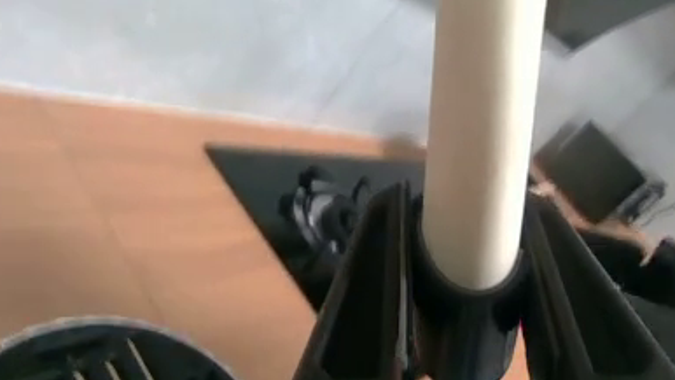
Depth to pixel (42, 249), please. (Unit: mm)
about 534 mm
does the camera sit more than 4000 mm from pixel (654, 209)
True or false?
false
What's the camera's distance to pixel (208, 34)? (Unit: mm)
about 819 mm
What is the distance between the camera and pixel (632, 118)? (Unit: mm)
about 2019 mm
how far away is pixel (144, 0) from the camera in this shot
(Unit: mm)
about 724 mm
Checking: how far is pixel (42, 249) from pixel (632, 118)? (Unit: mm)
about 2036 mm
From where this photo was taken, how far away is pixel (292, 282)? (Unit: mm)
about 714 mm
